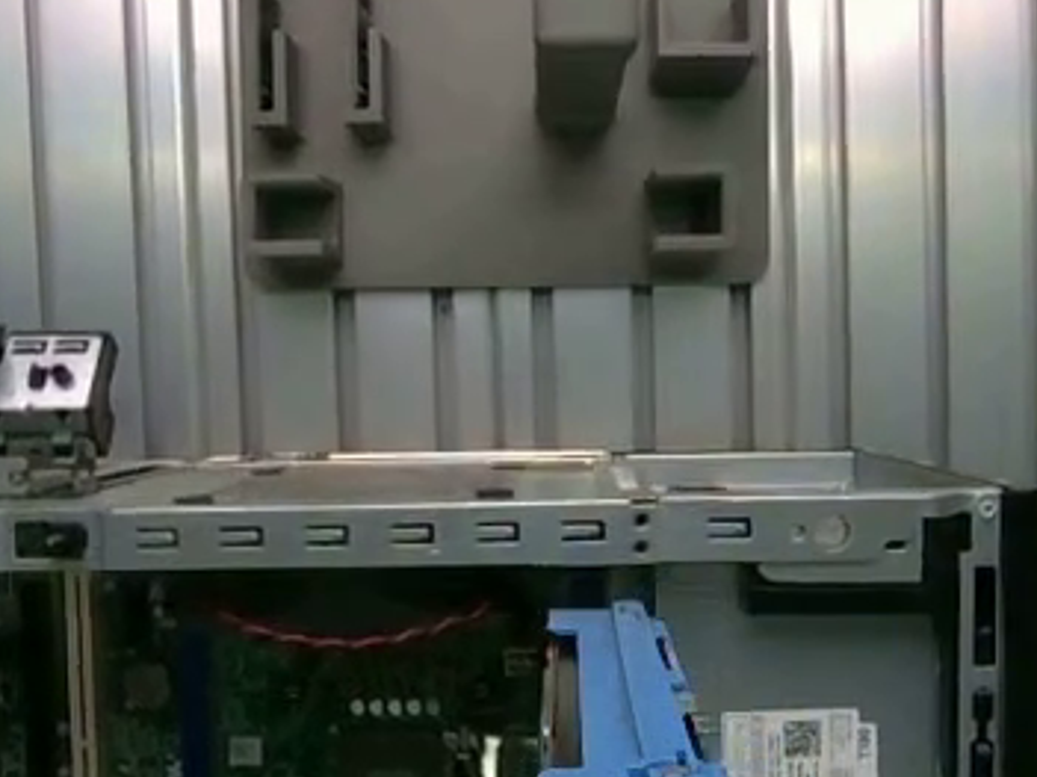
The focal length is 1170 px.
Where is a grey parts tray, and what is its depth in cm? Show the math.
Location: (506, 81)
Opposite edges: (241, 8), (764, 2)
Size in the image = √((764 - 241)² + (8 - 2)²) = 523 px
Actual size ≈ 19.6 cm
Depth = focal length · actual size / size in the image = 1170 · 19.6 / 523 = 43.8 cm
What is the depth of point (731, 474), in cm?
46.1
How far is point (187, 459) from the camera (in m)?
0.474
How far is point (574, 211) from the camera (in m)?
0.464
